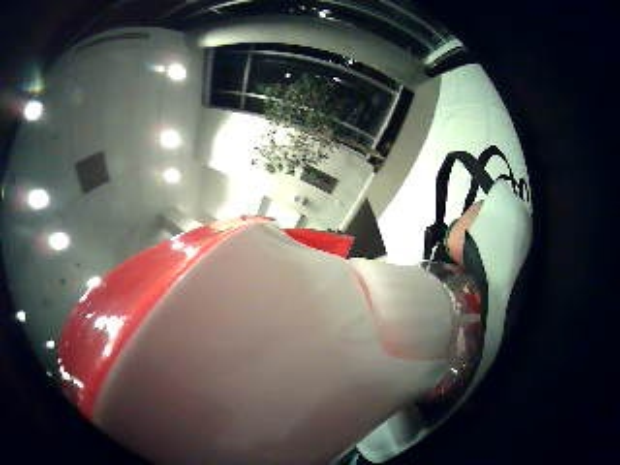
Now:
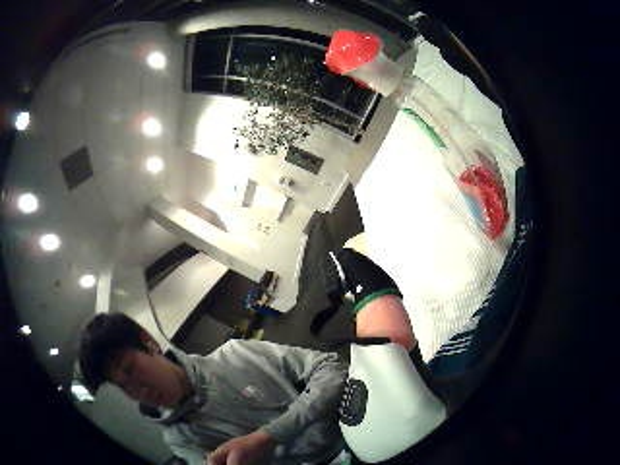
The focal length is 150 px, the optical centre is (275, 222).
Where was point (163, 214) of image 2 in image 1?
[176, 224]
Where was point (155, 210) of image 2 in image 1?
[169, 220]
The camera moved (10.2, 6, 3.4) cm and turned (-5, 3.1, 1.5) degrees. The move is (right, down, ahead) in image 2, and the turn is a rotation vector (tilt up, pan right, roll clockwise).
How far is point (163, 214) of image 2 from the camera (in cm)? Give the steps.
Same point in image 1: (176, 224)
Lens distortion: too large to triangulate
Depth ≈ 279.2 cm
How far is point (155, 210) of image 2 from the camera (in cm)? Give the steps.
Same point in image 1: (169, 220)
Lens distortion: too large to triangulate
Depth ≈ 280.9 cm
